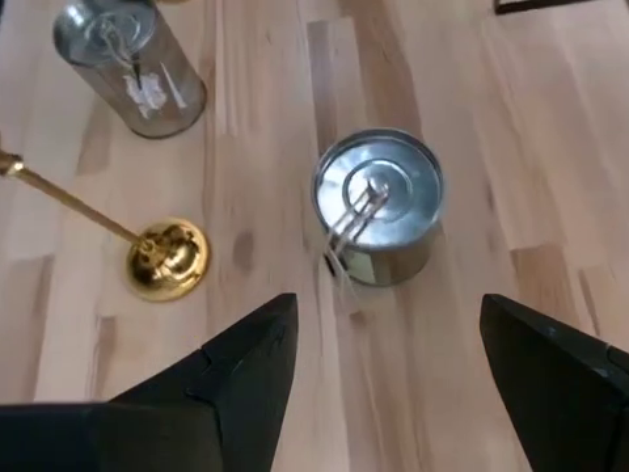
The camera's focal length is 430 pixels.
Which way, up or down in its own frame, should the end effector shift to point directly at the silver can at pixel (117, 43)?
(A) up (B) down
(A) up
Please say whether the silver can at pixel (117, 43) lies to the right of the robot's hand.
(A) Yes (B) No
(B) No
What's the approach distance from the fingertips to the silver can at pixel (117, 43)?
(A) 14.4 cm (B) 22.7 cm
(B) 22.7 cm
